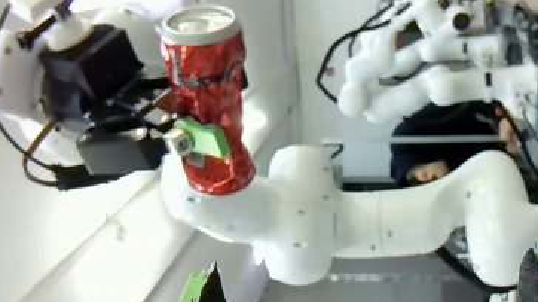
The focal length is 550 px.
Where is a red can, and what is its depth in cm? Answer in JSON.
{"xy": [202, 39], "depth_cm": 31.8}
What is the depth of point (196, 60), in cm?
32.1
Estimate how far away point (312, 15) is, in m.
5.757
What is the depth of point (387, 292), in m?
4.564
